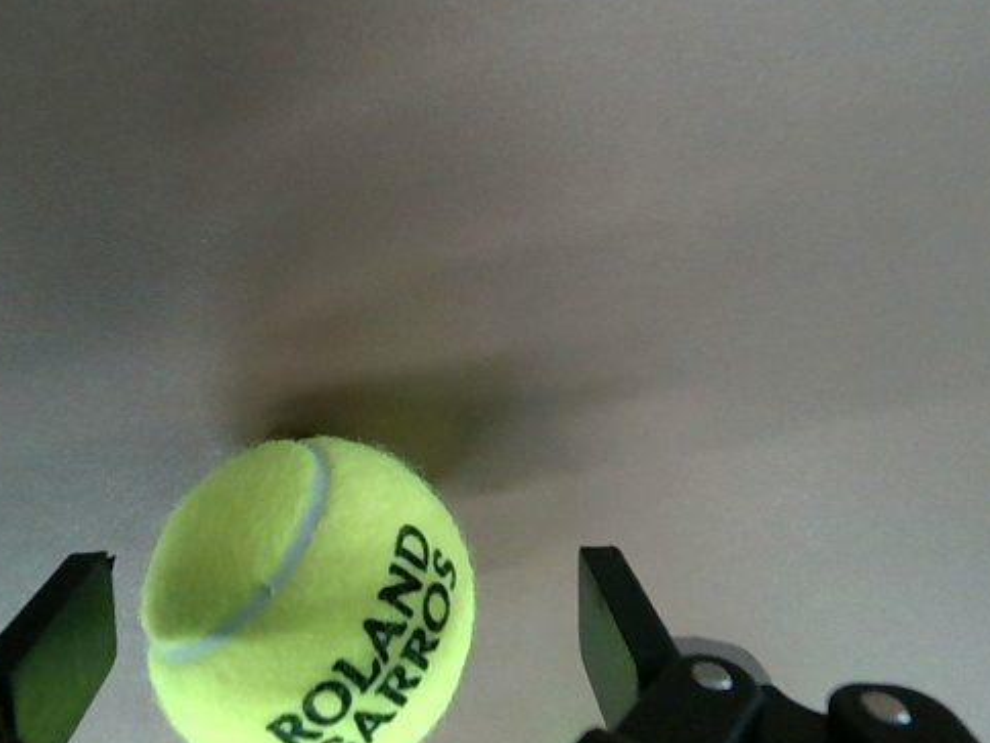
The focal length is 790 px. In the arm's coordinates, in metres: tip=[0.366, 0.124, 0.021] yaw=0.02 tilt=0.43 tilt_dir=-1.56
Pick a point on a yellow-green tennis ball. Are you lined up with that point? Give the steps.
Yellow-green tennis ball: pixel (309, 600)
Going straight down, the gripper lands at: (347, 563)
Gap right in the picture ≈ -0.006 m
Gap up in the picture ≈ 0.016 m (measured parallel to the ground, though from here the point appears below the landing spot)
Picture right, in the arm's axes = (cos(yaw), sin(yaw)) = (cos(0.02), sin(0.02)) = (1.000, 0.020)
Picture up, in the arm's axes = (-sin(yaw), cos(yaw)) = (-0.020, 1.000)
Move = gap right × picture right + gap up × picture up = -0.006 × (1.000, 0.020) + 0.016 × (-0.020, 1.000) = (-0.006, 0.016) m
New position = tip + move = (0.366, 0.124) + (-0.006, 0.016) = (0.360, 0.140) m
Distance to move = √((-0.006)² + 0.016²) = 0.017 m
Lined up (within 0.02 m)? 0.017 < 0.02, so yes
